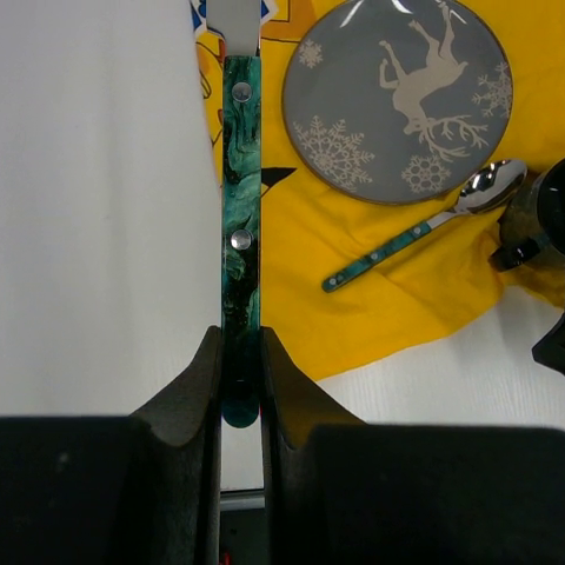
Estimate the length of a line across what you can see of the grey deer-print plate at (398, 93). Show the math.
Physical span ~ 21.2 cm
Opposite edges: (283, 101), (511, 101)
Apparent span = 511 - 283 = 228 px
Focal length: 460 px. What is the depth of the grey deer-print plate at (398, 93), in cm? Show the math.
Distance = focal length * physical span / apparent span = 460 * 21.2 / 228 = 42.8 cm
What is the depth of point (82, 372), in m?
0.477
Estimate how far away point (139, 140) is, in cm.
48.5
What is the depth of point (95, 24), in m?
0.501
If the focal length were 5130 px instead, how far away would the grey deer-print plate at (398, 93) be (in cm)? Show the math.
Distance = focal length * physical span / apparent span = 5130 * 21.2 / 228 = 477.0 cm
